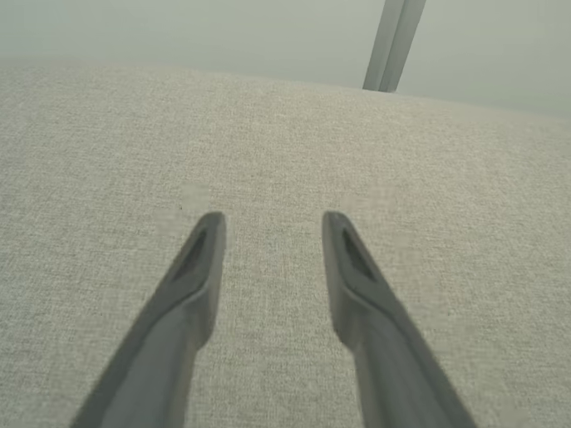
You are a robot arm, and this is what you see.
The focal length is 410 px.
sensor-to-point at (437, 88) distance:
74.3 centimetres
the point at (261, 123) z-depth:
34.0 centimetres
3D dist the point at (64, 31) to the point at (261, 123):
56.0 centimetres
